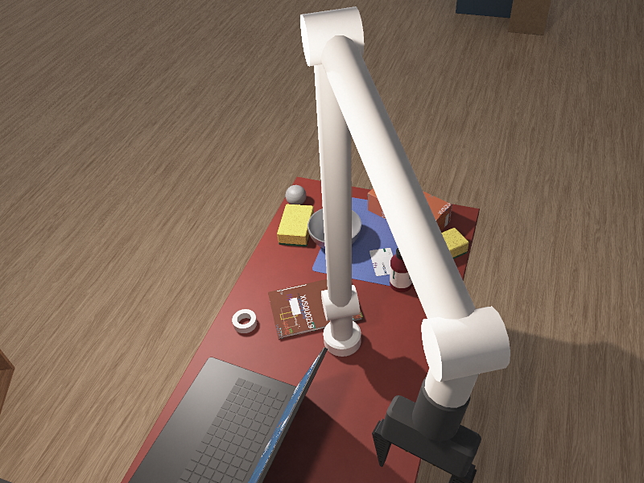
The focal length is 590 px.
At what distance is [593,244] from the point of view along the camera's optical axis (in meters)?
2.623

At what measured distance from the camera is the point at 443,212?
4.788ft

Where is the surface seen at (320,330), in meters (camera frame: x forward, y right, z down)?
(1.307, -0.003, 0.198)

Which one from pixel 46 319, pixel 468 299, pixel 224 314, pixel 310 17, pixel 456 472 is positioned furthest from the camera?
pixel 46 319

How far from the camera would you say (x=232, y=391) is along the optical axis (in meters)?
1.198

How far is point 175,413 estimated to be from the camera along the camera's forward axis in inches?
46.16

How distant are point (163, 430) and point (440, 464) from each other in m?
0.673

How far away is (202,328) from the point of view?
242.6cm

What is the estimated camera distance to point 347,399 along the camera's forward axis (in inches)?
46.62

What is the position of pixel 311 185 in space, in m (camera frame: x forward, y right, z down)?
(1.660, -0.031, -0.158)

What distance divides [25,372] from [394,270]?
173.2cm

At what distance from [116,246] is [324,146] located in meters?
2.197

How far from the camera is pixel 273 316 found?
1.341m

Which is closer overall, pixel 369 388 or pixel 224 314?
pixel 369 388

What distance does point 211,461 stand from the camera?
43.19 inches

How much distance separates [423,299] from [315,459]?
0.633 metres
